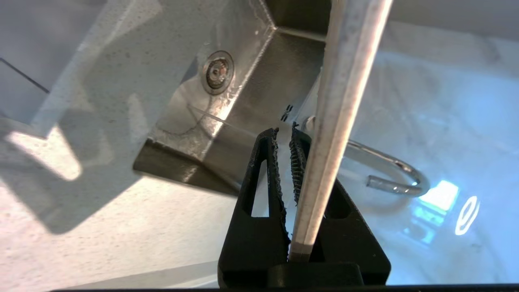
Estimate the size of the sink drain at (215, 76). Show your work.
Physical size ≈ 11.5 cm
Edge pixels: (208, 92), (227, 53)
Size in the image = √((227 − 208)² + (92 − 53)²) = 43 px
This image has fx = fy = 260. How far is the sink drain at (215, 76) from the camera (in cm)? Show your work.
Distance from the camera = focal length × physical size ÷ size in the image = 260 × 11.5 ÷ 43 = 69.5 cm
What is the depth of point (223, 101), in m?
0.750
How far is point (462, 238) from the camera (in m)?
0.581
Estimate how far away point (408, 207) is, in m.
0.635
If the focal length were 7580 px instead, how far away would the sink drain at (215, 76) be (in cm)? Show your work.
Distance from the camera = focal length × physical size ÷ size in the image = 7580 × 11.5 ÷ 43 = 2027.2 cm
